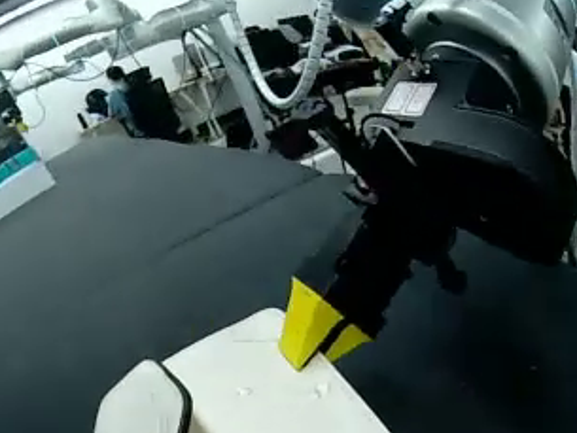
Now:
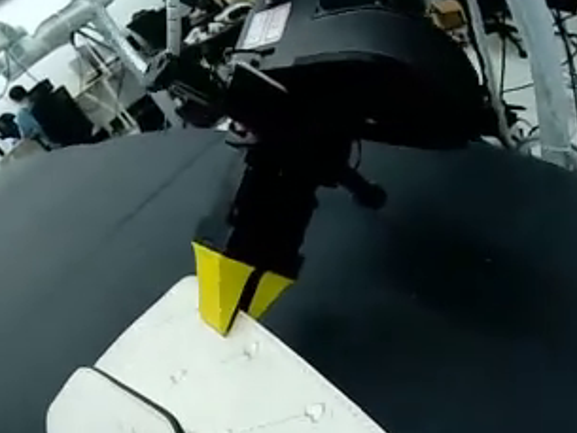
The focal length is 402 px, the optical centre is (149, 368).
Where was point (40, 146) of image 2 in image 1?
[124, 130]
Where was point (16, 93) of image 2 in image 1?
[113, 72]
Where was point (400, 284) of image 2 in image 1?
[458, 369]
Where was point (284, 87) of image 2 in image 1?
[415, 162]
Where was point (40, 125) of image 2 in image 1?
[130, 110]
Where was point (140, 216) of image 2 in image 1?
[223, 229]
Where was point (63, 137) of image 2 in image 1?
[149, 127]
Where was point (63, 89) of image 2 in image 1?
[160, 82]
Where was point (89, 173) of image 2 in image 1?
[176, 171]
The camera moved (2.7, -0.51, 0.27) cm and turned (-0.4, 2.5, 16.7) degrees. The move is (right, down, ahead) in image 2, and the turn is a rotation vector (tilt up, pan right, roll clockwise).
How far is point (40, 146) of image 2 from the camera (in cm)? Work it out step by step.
In image 1: (124, 130)
Lens distortion: too large to triangulate
Depth by eye: about 409.4 cm
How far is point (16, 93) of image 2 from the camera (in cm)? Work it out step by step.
In image 1: (113, 72)
Lens distortion: too large to triangulate
Depth by eye: about 354.4 cm
